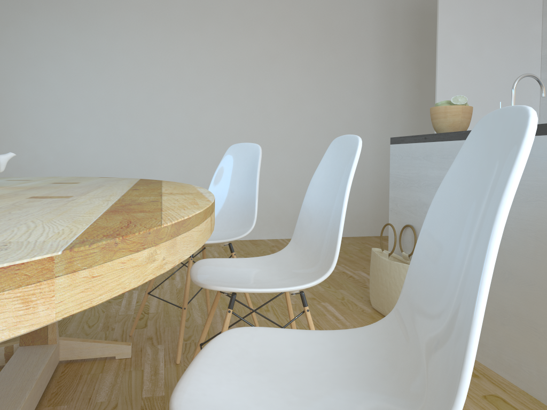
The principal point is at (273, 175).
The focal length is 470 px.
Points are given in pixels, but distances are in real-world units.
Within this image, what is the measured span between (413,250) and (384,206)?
2.78m

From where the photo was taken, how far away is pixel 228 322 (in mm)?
1323

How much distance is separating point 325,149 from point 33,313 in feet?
15.1

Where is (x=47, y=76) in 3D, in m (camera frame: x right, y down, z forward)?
(-2.06, -0.90, 4.31)

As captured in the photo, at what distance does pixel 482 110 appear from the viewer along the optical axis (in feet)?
12.5

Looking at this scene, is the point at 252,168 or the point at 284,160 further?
the point at 284,160

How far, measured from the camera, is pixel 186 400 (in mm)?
675

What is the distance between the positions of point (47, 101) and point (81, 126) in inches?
14.2

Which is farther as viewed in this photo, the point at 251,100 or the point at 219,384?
the point at 251,100

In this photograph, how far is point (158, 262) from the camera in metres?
0.64

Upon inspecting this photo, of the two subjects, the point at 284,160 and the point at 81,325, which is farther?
the point at 284,160

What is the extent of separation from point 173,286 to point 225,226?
3.09 ft

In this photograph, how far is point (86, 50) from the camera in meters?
4.38

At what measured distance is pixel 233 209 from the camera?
230cm

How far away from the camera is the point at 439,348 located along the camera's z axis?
714mm

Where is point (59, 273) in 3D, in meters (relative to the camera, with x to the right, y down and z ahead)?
(-0.21, 0.10, 0.46)

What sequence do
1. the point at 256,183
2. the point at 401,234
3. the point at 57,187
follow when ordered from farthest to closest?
the point at 401,234 → the point at 256,183 → the point at 57,187

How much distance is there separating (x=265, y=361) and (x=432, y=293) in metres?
0.32

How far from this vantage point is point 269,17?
477cm

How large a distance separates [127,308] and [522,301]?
192 centimetres

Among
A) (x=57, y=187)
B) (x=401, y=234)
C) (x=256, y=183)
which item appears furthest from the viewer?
(x=401, y=234)

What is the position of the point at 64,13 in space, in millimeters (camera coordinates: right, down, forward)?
(-1911, -1486, 4331)

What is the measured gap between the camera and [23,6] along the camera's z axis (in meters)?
4.25
